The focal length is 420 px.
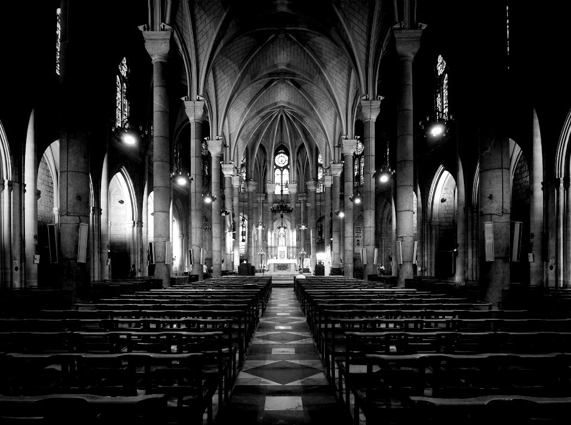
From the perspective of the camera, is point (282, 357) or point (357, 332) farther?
point (282, 357)

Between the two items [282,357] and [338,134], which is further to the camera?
[338,134]

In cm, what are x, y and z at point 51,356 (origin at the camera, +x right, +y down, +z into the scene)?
(-174, 107, 313)

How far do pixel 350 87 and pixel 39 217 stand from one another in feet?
66.4

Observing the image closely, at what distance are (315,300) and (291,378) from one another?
264cm

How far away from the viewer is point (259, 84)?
35.2 m

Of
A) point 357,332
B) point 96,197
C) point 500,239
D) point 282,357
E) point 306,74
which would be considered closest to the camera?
point 357,332

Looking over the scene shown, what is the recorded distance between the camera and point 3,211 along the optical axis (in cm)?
1538

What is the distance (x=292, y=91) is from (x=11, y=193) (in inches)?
1041

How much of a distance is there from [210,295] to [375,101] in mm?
16217

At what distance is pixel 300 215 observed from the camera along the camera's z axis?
51.5 meters

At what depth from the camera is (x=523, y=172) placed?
2028 cm

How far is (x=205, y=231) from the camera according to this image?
1635 inches

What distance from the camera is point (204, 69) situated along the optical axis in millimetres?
23031

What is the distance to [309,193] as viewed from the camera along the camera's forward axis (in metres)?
47.8

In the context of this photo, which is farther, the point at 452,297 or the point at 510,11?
the point at 510,11

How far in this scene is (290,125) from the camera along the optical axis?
46.7 m

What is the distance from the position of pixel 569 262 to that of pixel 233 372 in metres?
14.0

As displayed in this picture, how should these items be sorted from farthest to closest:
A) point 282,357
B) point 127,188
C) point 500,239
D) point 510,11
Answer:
point 127,188 → point 510,11 → point 500,239 → point 282,357

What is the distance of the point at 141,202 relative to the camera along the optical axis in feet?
89.8

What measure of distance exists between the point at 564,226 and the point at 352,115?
17.0m

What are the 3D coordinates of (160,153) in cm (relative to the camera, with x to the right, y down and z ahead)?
(-497, -237, 1680)

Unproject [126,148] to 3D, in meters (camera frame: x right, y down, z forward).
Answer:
(-9.54, -3.86, 25.31)
